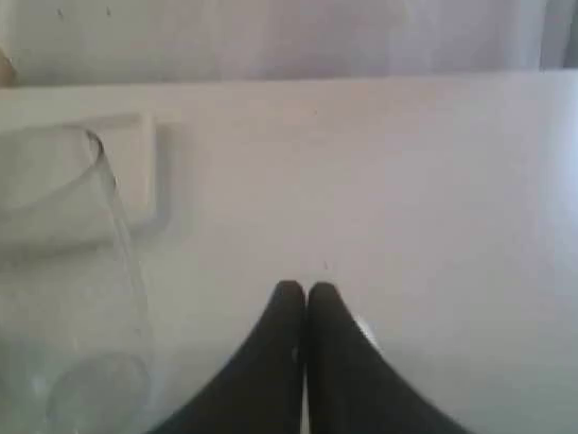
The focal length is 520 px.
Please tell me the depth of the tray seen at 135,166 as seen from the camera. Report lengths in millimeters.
about 590 mm
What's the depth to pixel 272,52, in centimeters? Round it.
about 76 cm
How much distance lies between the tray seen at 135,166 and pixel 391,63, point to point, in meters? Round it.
about 0.40 m
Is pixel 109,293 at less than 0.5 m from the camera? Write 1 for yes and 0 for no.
1
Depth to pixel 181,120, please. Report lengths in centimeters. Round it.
about 70 cm
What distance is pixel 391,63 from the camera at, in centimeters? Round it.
about 76 cm
